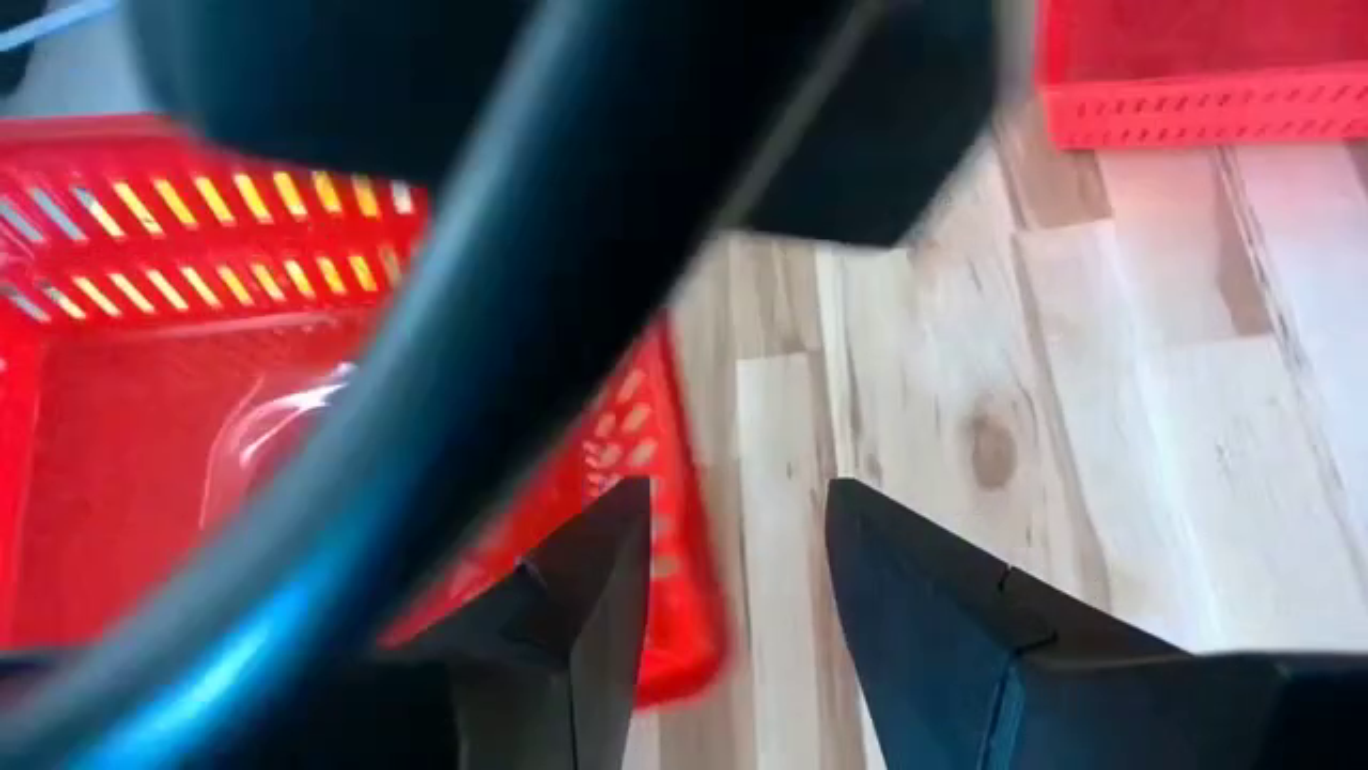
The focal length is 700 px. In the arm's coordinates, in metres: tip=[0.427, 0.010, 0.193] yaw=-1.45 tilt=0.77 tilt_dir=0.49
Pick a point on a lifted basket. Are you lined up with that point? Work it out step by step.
Lifted basket: at (193, 428)
Going straight down, the gripper lands at: (880, 596)
Gap right in the image ≈ -0.306 m
Gap up in the image ≈ 0.080 m
Image right, in the arm's axes = (cos(yaw), sin(yaw)) = (cos(-1.45), sin(-1.45)) = (0.121, -0.993)
Image up, in the arm's axes = (-sin(yaw), cos(yaw)) = (0.993, 0.121)
Move = gap right × image right + gap up × image up = -0.306 × (0.121, -0.993) + 0.080 × (0.993, 0.121) = (0.042, 0.314) m
New position = tip + move = (0.427, 0.010) + (0.042, 0.314) = (0.469, 0.324) m
Distance to move = √(0.042² + 0.314²) = 0.317 m
Lined up (within 0.02 m)? 0.317 ≥ 0.02, so no
